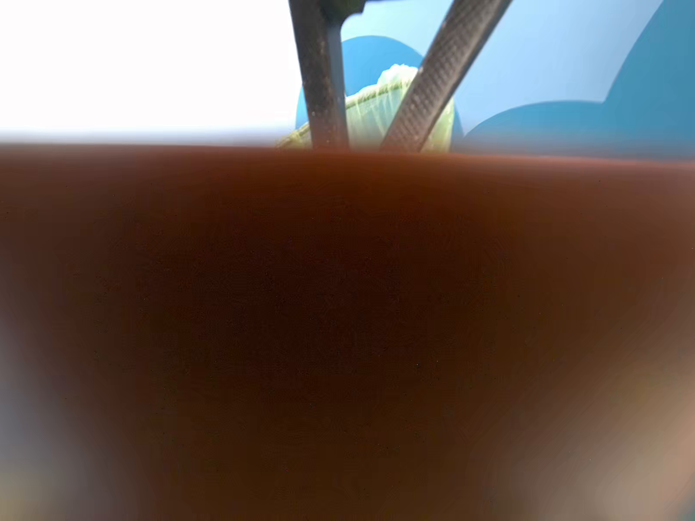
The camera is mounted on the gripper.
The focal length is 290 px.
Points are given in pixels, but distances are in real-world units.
Operator: How far from the spot at pixel <179, 28> is the spot at pixel <273, 23>?
Robot: Roughly 7 inches.
Operator: How far from the spot at pixel <79, 25> is the spot at pixel <68, 89>?
Robot: Roughly 3 inches.
Operator: How far from the spot at pixel <250, 66> is the spot at pixel <248, 80>?
Robot: Roughly 1 inch.
Operator: Pick the nearer of the spot at pixel <179, 28> and the spot at pixel <250, 66>.
Robot: The spot at pixel <179, 28>.
Operator: From the camera, how far is the spot at pixel <25, 34>?
Robot: Roughly 14 inches.
Operator: Find the depth of the spot at pixel <273, 23>.
Robot: Roughly 22 inches.
Operator: How far is the spot at pixel <68, 89> from where the picture was taken?
Robot: Roughly 15 inches.
Operator: Give me the depth of the spot at pixel <79, 25>.
Robot: Roughly 15 inches.
